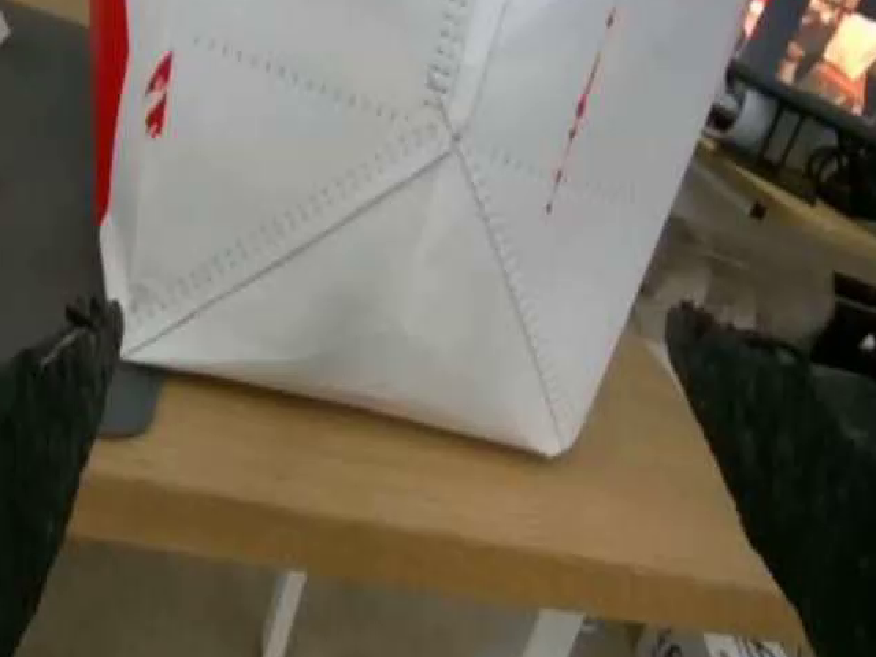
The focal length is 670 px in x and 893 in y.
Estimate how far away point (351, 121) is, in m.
0.232
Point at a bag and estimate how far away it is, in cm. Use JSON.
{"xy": [408, 66], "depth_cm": 22.8}
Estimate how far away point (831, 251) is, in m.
1.028
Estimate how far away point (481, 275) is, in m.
0.252
